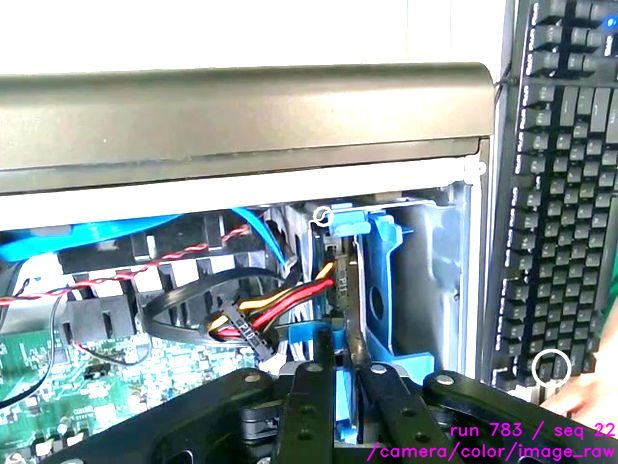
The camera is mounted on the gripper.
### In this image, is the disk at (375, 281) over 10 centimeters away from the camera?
Yes

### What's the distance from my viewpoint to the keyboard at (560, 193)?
Approx. 33.1 centimeters

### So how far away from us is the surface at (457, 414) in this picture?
Approx. 9.6 centimeters

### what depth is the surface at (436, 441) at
Approx. 7.2 centimeters

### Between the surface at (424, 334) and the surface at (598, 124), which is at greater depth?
The surface at (598, 124)

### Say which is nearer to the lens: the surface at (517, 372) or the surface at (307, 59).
The surface at (307, 59)

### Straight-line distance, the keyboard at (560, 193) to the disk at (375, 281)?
Approx. 22.7 centimeters

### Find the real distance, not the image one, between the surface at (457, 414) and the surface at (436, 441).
Approx. 2.8 centimeters

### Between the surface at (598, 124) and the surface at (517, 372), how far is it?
Approx. 24.3 centimeters

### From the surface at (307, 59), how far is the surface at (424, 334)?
Approx. 22.2 centimeters

